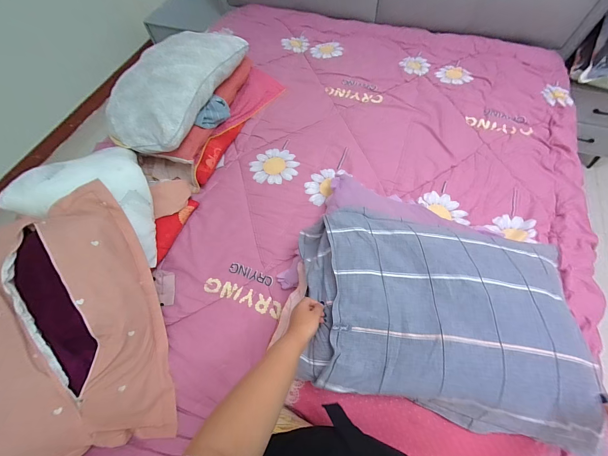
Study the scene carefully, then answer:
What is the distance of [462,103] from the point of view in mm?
1079

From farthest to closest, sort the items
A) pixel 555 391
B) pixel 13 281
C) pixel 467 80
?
pixel 467 80 → pixel 13 281 → pixel 555 391

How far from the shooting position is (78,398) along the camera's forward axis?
1.924 feet

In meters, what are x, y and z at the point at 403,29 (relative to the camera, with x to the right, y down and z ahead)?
(0.493, -0.984, 1.306)

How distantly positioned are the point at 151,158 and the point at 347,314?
2.833 ft

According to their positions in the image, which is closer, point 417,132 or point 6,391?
point 6,391

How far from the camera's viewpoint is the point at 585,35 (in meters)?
1.121

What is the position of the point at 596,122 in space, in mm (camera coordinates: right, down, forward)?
(1399, -505, 1261)

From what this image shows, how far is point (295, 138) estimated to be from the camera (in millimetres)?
1048

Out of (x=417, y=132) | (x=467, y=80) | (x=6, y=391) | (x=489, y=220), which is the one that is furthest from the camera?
(x=467, y=80)

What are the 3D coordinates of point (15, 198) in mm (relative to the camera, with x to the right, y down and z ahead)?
(-719, -74, 656)

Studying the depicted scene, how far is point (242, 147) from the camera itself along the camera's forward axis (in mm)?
1037

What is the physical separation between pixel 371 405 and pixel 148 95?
1031 millimetres

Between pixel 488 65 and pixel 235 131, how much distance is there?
116.4cm

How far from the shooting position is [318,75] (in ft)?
3.950

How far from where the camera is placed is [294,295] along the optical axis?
27.24 inches

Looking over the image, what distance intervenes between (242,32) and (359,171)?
105.1cm

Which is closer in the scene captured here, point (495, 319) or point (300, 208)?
point (495, 319)

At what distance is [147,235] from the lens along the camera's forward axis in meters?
0.769

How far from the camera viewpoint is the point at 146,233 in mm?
767

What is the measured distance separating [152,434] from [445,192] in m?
1.100

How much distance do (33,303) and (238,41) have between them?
1.038 metres

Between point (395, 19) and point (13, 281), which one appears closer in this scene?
point (13, 281)
